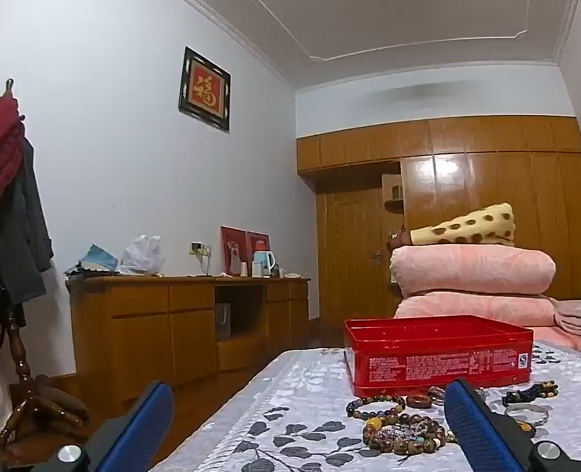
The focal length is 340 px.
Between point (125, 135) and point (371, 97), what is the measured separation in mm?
3074

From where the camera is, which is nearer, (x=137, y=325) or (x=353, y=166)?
(x=137, y=325)

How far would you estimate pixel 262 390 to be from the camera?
0.39 m

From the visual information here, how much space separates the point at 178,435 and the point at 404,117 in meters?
3.90

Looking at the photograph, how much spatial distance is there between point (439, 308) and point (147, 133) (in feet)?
7.13

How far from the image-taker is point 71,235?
5.386 feet

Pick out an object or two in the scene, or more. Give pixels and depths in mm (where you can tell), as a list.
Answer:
- open red tin box [438, 355]: 345 mm
- wooden sideboard [190, 327]: 1819 mm
- coat stand [18, 353]

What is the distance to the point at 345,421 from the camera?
0.28m

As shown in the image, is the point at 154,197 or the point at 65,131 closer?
the point at 65,131

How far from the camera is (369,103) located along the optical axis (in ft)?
13.02

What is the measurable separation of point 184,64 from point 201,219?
1.39 m

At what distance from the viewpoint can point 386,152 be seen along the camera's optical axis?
3.76 metres

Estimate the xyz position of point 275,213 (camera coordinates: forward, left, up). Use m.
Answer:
(3.711, 0.163, 0.254)

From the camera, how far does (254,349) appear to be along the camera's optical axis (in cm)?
225.3

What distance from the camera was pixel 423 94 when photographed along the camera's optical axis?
3675mm

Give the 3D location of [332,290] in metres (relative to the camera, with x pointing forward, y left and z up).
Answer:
(4.327, -0.548, -0.702)

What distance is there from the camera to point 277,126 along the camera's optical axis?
393.2cm

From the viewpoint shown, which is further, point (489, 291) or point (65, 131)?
point (65, 131)
